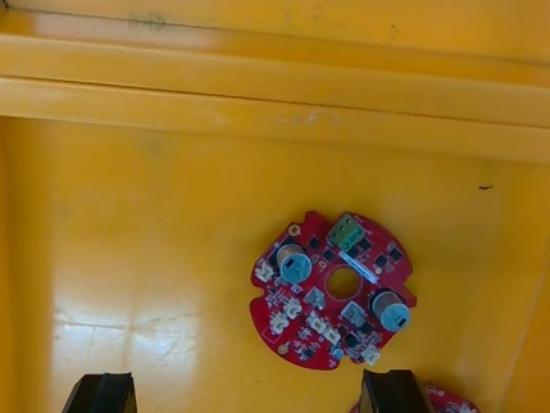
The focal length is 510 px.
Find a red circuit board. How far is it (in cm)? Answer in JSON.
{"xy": [305, 323], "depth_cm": 27.5}
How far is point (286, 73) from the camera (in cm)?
18.6
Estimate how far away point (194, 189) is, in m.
0.267
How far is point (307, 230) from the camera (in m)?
0.268
